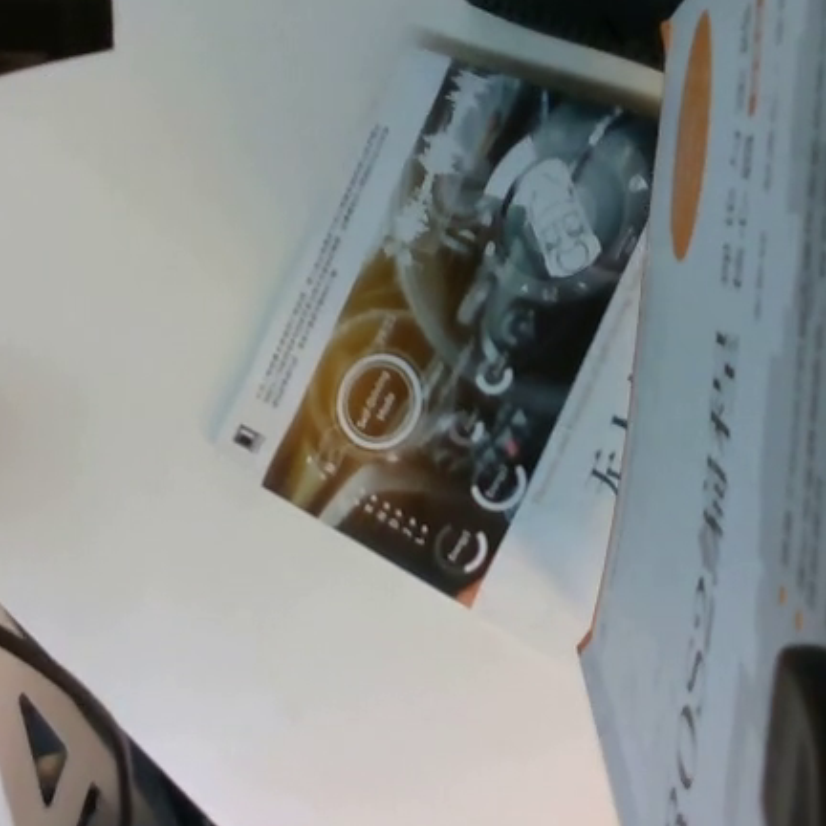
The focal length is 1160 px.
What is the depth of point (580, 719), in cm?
39.0
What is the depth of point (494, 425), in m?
0.415
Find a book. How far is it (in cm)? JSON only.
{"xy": [431, 402], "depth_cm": 42.7}
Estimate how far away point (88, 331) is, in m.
0.512
